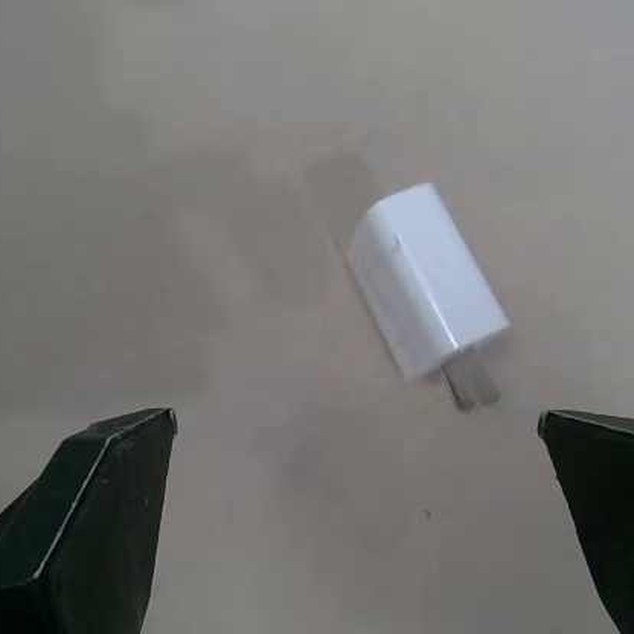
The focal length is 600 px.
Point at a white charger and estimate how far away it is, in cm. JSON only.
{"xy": [432, 300], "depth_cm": 16.0}
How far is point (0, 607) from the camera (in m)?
0.056
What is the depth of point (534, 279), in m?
0.205
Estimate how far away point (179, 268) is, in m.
0.186
